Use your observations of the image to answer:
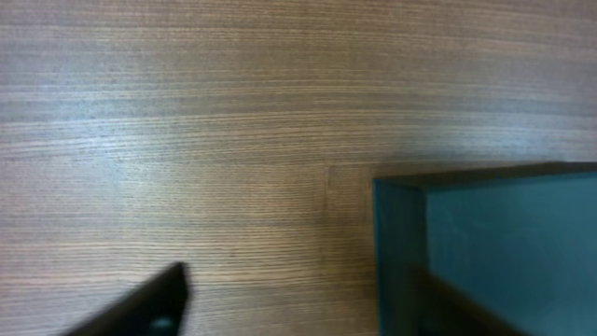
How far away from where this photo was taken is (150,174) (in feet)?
0.77

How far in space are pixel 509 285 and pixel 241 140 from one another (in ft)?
0.69

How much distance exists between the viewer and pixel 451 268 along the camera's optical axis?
0.18m

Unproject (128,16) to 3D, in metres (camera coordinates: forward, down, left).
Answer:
(0.228, -0.116, 0.130)

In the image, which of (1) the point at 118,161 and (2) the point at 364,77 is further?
(2) the point at 364,77

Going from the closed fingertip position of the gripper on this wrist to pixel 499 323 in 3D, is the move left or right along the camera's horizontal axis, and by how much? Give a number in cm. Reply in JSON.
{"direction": "right", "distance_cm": 4.1}

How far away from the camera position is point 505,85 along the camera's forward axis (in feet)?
0.90

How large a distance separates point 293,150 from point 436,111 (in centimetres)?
13.2

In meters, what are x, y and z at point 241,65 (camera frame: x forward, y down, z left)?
(0.241, -0.083, 0.046)

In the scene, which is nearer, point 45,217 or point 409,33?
point 45,217

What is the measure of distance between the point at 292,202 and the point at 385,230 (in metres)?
0.08

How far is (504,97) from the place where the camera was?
0.902 feet

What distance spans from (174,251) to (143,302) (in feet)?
0.62

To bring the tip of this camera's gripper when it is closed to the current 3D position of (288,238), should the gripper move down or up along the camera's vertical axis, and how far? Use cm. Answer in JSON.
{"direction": "down", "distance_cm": 2.4}

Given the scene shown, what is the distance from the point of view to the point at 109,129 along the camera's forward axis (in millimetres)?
230

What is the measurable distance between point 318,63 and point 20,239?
0.874 ft

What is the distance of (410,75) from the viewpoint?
0.26 meters

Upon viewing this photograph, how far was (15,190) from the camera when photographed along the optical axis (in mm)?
223

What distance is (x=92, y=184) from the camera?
230 millimetres

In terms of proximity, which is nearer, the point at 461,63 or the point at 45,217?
the point at 45,217

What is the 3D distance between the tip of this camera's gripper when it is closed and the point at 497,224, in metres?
0.15

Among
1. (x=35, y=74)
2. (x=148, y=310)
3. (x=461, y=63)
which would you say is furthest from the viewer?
(x=461, y=63)

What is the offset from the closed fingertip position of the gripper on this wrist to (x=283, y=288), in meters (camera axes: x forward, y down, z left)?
(0.159, 0.067, 0.012)

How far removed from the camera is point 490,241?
0.19m

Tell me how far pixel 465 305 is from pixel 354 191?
0.20 meters

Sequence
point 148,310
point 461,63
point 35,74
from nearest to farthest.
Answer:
point 148,310
point 35,74
point 461,63

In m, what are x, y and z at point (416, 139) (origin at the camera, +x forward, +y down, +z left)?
(0.265, -0.026, -0.103)
